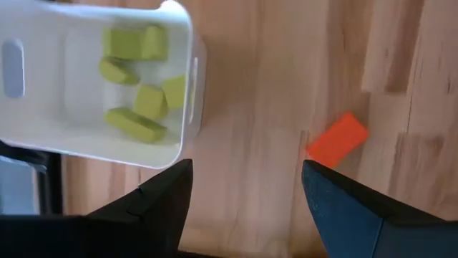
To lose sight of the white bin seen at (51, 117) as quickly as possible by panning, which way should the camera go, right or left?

Right.

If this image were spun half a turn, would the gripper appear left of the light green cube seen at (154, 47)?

Yes.

